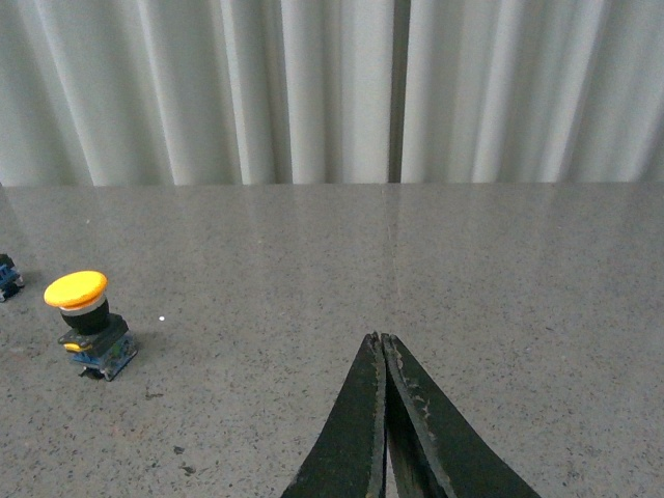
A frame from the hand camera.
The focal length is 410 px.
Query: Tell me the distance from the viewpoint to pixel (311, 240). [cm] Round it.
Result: 50
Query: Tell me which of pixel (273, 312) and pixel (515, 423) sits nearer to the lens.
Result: pixel (515, 423)
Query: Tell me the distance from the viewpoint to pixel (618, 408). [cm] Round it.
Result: 28
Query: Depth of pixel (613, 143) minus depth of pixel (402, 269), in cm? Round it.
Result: 21
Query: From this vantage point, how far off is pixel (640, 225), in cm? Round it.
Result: 52
